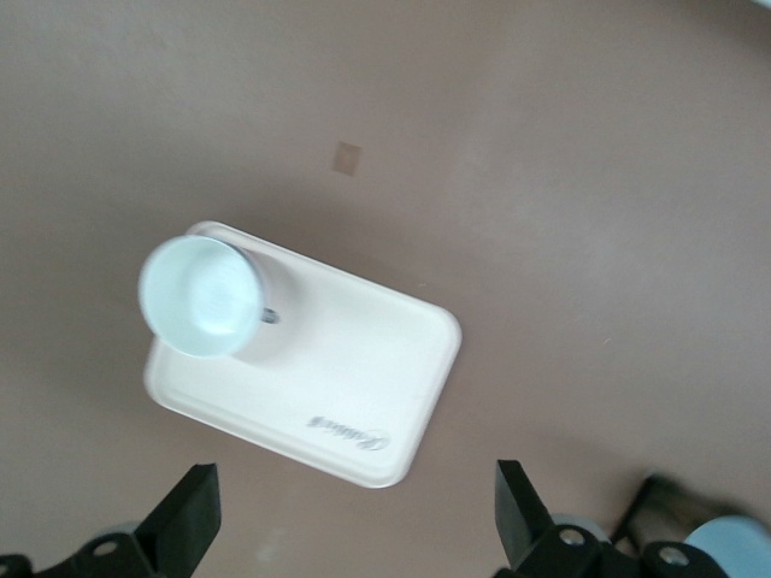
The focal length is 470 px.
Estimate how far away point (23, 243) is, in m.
0.510
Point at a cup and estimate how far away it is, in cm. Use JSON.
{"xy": [201, 289], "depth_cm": 48.3}
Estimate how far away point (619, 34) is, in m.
0.429
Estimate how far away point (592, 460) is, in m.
0.506
